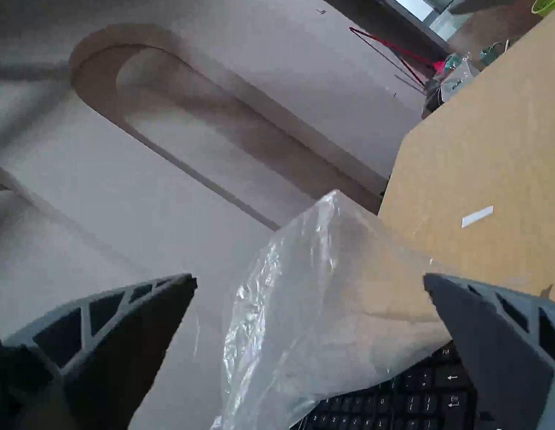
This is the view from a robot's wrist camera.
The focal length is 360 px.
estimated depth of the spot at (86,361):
0.07 meters
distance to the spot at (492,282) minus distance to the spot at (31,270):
-1.21 meters
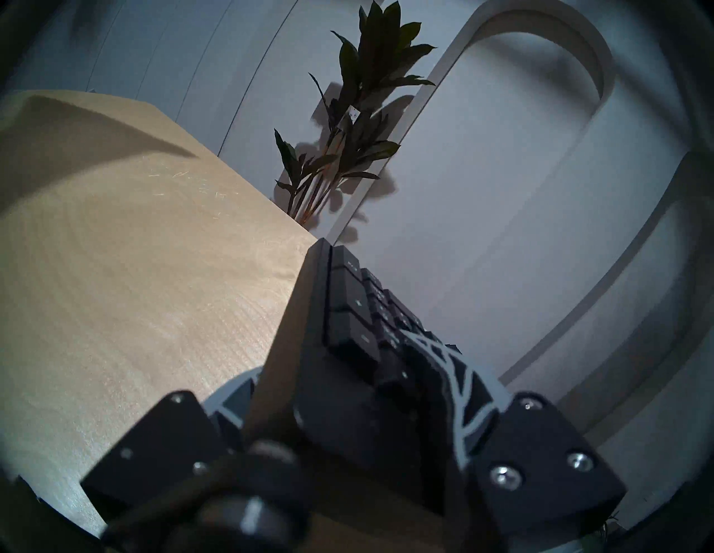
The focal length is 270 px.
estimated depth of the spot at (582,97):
1.13 meters
